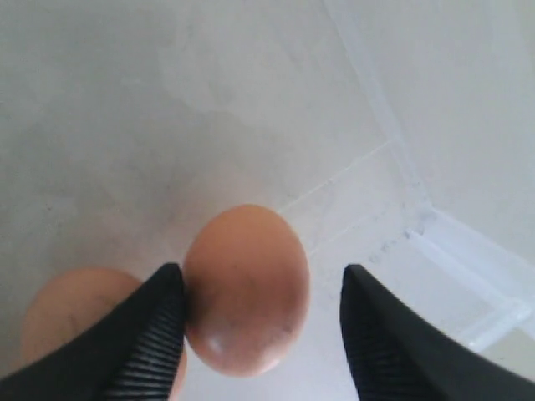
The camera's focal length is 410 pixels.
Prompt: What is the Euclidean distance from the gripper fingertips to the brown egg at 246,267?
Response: 0.010 m

